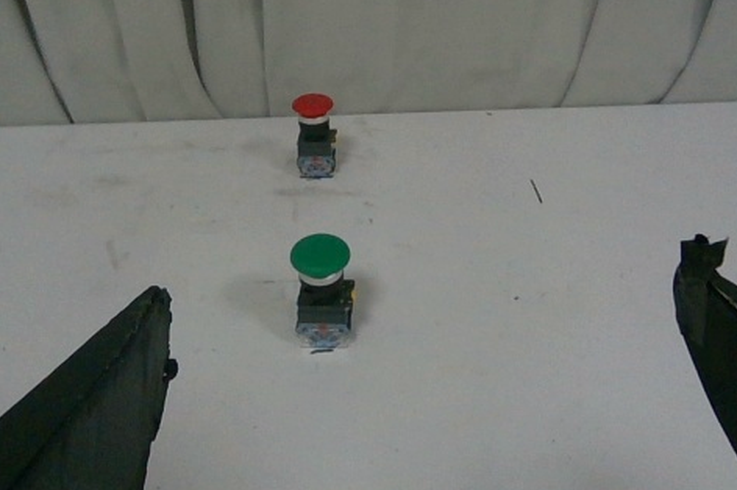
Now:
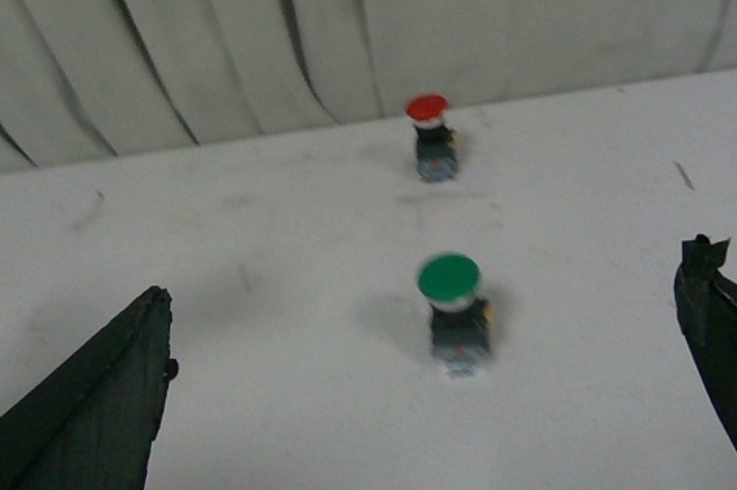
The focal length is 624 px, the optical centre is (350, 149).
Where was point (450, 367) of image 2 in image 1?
[312, 344]
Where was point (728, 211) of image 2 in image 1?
[570, 224]
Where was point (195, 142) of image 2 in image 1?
[70, 120]
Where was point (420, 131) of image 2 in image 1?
[305, 128]
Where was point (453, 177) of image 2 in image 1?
[331, 175]
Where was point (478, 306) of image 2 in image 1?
[346, 286]
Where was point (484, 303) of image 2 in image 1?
[352, 284]
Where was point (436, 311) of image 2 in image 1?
[305, 287]
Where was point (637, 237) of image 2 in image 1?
[492, 240]
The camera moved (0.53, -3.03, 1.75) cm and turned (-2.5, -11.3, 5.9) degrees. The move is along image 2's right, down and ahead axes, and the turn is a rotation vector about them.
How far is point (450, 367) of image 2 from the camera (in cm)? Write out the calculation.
Match in image 1: (312, 344)
Lens distortion: small
With the camera's turn undone = (312, 344) rotated by (2.5, 11.3, -5.9) degrees = (454, 313)
Parallax in y = 313 - 367 = -54 px
Pixels from centre = 313 - 149 = 164 px
Depth = (focal length * move down - pixels from centre * move ahead) / parallax = (624 * (-3.03) - 164 * 1.75) / (-54) = (-1890.72 - 287) / (-54) = -2177.72 / (-54) = 40.3 cm
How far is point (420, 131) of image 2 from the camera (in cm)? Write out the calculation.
Match in image 1: (305, 128)
Lens distortion: small
With the camera's turn undone = (305, 128) rotated by (2.5, 11.3, -5.9) degrees = (425, 99)
Parallax in y = 99 - 131 = -32 px
Pixels from centre = 99 - 149 = -50 px
Depth = (focal length * move down - pixels from centre * move ahead) / parallax = (624 * (-3.03) - (-50) * 1.75) / (-32) = (-1890.72 - (-87.5)) / (-32) = -1803.22 / (-32) = 56.4 cm
